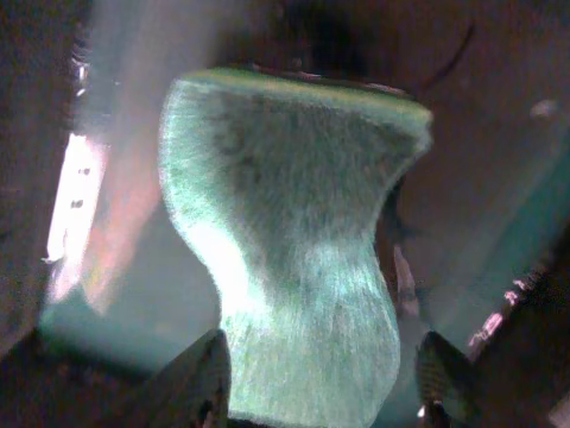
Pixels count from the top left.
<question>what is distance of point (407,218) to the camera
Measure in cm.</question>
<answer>Around 13.4 cm</answer>
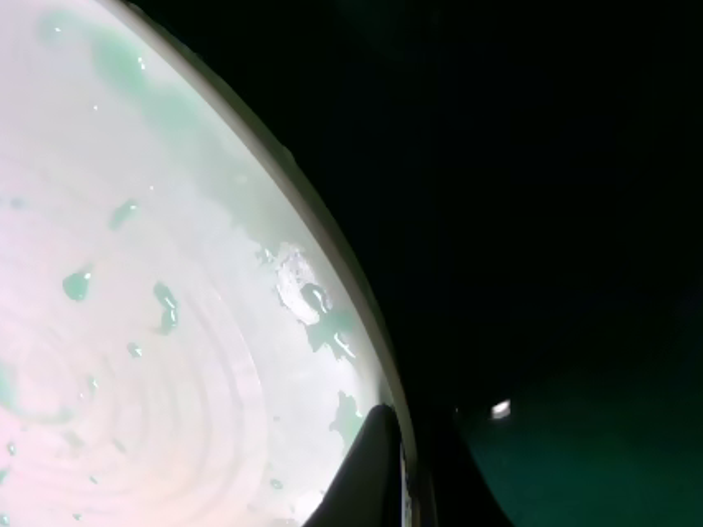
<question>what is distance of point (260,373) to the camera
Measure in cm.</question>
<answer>Around 11.0 cm</answer>
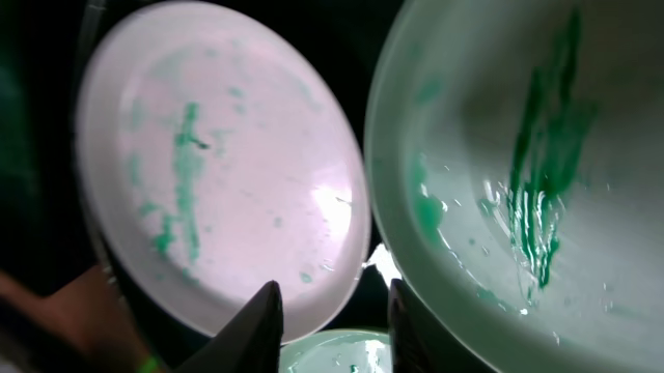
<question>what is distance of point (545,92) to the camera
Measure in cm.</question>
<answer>Around 11.3 cm</answer>
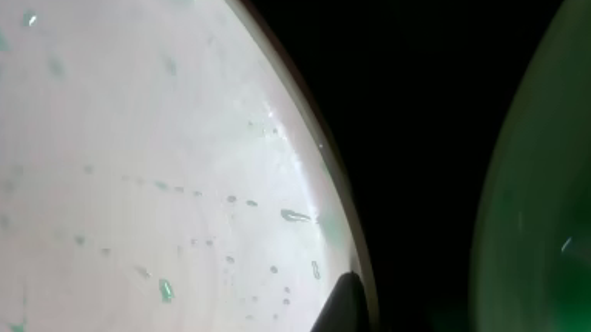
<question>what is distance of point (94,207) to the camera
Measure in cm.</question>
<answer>Around 12.0 cm</answer>
